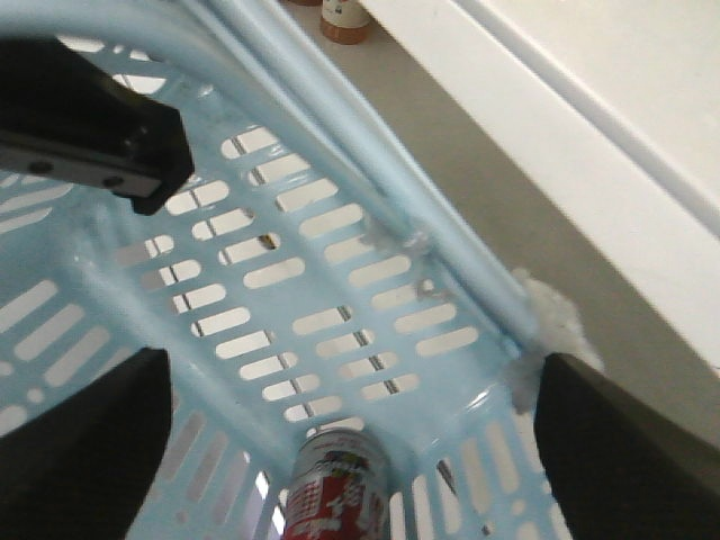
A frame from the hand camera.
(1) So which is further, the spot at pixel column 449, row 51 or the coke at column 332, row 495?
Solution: coke at column 332, row 495
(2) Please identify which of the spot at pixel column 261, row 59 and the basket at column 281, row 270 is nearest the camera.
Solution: spot at pixel column 261, row 59
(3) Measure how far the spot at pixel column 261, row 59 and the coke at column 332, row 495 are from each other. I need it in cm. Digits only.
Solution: 24.6
